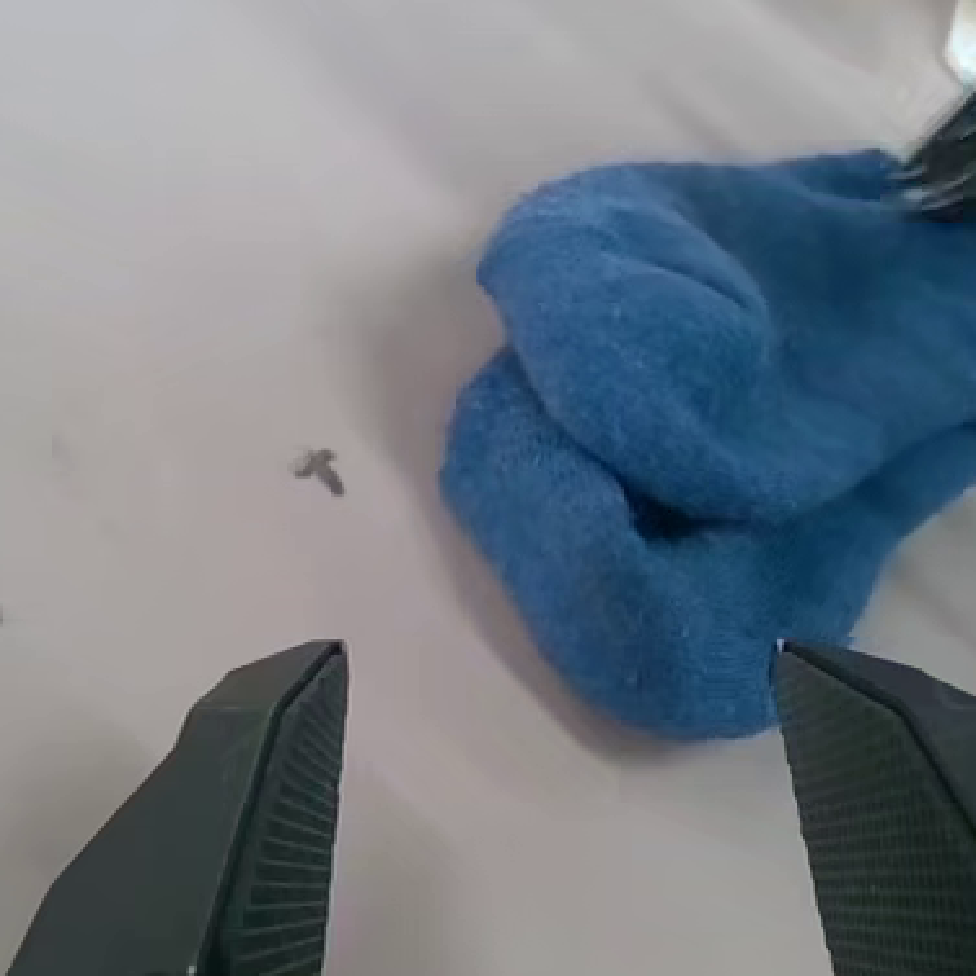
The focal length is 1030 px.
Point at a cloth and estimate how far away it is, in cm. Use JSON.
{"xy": [757, 368], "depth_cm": 16.2}
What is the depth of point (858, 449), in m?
0.174
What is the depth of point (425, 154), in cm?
21.0
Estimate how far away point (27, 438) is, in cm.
13.9
